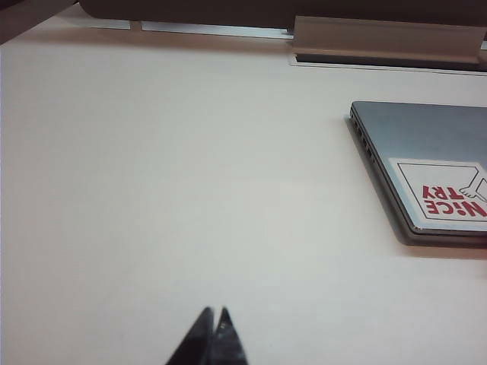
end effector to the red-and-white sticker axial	8 in
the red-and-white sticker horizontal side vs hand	right
